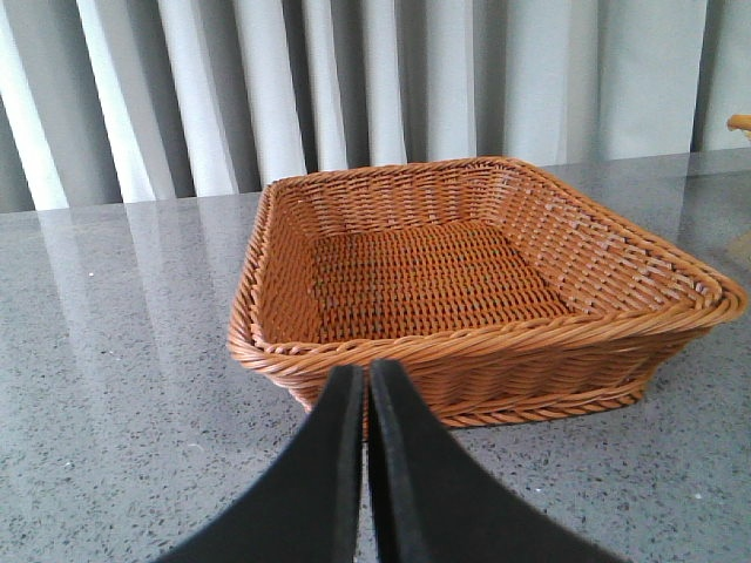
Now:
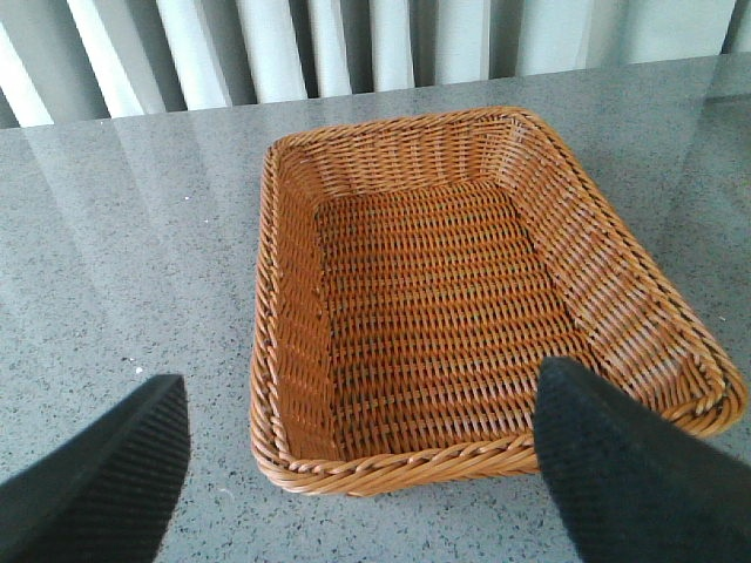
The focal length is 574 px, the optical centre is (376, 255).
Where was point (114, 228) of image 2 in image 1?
[112, 267]
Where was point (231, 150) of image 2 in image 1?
[234, 218]
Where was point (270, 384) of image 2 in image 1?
[252, 305]
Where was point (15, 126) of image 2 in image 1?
[32, 209]
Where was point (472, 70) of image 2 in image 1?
hidden
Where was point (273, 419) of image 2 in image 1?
[253, 324]
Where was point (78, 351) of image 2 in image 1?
[57, 348]
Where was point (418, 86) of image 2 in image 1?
hidden
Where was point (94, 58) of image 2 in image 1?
[116, 146]
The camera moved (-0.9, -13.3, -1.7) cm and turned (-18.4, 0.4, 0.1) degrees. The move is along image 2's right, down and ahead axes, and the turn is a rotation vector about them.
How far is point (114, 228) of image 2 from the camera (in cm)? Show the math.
Same point in image 1: (112, 267)
Lens distortion: small
Corrected for the turn = (112, 267) rotated by (18.4, -0.4, -0.1) degrees = (95, 78)
Disparity in y = 78 − 228 = -150 px
Pixels from centre = 78 − 255 = -177 px
Depth = (focal length × move down − pixels from centre × move ahead) ÷ disparity = (574 × (-13.3) − (-177) × (-1.7)) ÷ (-150) = (-7634.2 − 300.9) ÷ (-150) = -7935.1 ÷ (-150) = 52.9 cm
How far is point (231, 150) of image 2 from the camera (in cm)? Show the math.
Same point in image 1: (234, 218)
Lens distortion: small
Corrected for the turn = (234, 218) rotated by (18.4, -0.4, -0.1) degrees = (218, 22)
Disparity in y = 22 − 150 = -128 px
Pixels from centre = 22 − 255 = -233 px
Depth = (focal length × move down − pixels from centre × move ahead) ÷ disparity = (574 × (-13.3) − (-233) × (-1.7)) ÷ (-128) = (-7634.2 − 396.1) ÷ (-128) = -8030.3 ÷ (-128) = 62.7 cm
